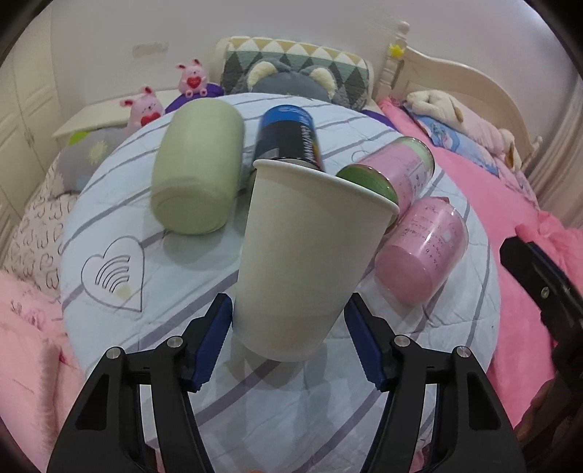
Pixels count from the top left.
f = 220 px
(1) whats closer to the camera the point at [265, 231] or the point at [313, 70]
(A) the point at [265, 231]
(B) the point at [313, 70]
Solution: A
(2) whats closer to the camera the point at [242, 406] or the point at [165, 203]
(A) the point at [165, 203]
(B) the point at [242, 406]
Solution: B
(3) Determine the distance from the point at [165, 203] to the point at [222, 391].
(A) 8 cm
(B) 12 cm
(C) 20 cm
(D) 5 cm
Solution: B
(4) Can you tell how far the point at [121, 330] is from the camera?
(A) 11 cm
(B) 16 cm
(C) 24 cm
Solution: A
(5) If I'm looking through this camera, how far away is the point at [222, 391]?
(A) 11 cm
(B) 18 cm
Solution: A
